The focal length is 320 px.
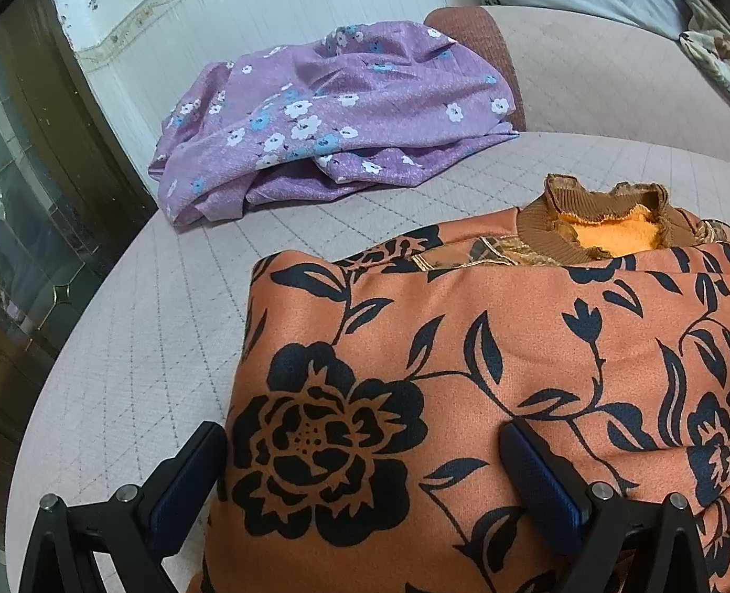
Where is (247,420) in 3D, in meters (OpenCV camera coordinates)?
(-0.041, 0.043, 0.101)

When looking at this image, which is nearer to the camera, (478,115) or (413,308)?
(413,308)

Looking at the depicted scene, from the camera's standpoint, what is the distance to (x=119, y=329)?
0.814ft

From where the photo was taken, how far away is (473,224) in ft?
0.608

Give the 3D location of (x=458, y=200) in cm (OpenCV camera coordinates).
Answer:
(7.4, -7.8, 24.0)

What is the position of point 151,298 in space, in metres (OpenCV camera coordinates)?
(-0.210, -0.003, 0.266)

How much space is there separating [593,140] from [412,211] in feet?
0.999

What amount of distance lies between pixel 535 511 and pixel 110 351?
331mm

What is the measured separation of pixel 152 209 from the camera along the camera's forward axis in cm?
78.4

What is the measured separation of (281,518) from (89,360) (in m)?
0.297

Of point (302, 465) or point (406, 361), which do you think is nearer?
point (302, 465)

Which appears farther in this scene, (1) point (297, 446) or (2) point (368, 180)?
(2) point (368, 180)

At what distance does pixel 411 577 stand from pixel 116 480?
0.595 ft

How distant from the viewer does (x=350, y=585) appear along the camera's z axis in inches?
2.56

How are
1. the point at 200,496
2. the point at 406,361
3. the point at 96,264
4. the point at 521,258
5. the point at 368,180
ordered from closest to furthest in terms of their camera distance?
the point at 200,496, the point at 406,361, the point at 521,258, the point at 368,180, the point at 96,264

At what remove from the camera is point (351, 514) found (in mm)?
82

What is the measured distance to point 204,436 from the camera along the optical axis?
0.089 meters

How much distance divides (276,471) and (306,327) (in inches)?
2.27

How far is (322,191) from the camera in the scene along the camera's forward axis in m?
0.281

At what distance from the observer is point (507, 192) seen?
235 mm

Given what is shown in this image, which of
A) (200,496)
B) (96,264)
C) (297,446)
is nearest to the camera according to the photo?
(200,496)

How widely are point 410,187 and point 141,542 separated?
28.8 centimetres

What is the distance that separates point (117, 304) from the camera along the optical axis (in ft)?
0.958
